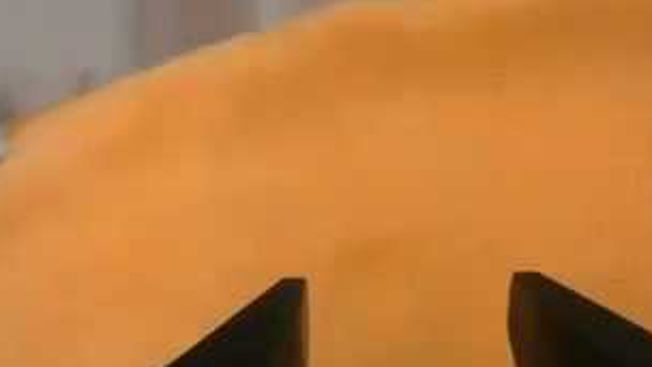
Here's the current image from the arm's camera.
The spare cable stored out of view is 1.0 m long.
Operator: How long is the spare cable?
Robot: The spare cable is 1.0 m long.
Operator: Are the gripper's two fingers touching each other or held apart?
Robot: The two fingers are held apart with a gap between them.
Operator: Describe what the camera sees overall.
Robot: A blurry, soft-looking orange surface, possibly cloth, fills most of the view. Two dark gripper fingers reach in from the bottom edge. A strip of grey, indistinct background shows at the upper left.
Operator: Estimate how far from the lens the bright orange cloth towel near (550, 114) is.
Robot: 0.148 m.
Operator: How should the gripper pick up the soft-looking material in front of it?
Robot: Pinch a fold gently and lift slowly.
